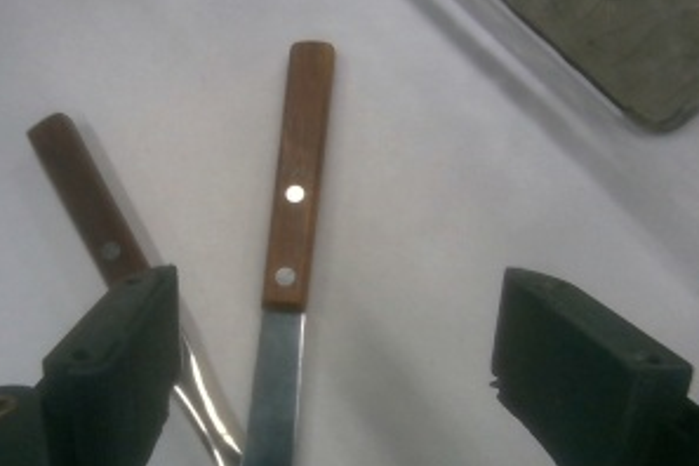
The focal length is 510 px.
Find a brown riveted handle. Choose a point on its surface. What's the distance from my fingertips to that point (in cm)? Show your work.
Where the fingertips would meet: at (331, 293), depth: about 11.2 cm
Brown riveted handle: at (311, 57), depth: about 17.9 cm
Forward = object depth - fingertip depth = 17.9 - 11.2 = 6.7 cm
Right of the fingertips: about -0.2 cm
Down from the fingertips: about -7.9 cm
Distance = sqrt(forward^2 + right^2 + down^2) = sqrt(6.7^2 + (-0.2)^2 + (-7.9)^2) = 10.4 cm
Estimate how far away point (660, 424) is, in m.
0.067
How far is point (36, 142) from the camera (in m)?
0.181
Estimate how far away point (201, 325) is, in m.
0.163
